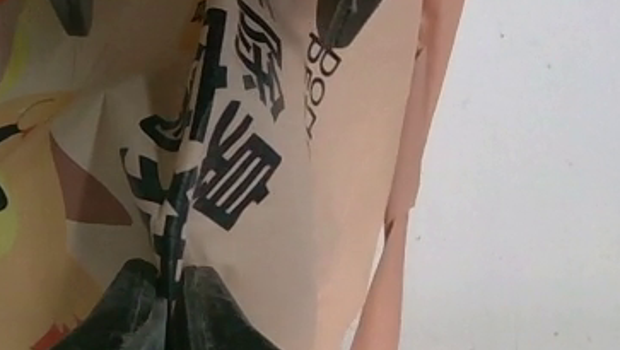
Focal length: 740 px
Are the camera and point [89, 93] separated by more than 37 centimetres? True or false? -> false
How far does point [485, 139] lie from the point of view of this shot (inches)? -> The camera is 14.7 inches from point [485, 139].
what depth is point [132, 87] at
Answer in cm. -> Depth: 15.4 centimetres.
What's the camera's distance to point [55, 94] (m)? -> The camera is 0.167 metres from point [55, 94].
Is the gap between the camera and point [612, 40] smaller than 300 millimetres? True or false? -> false
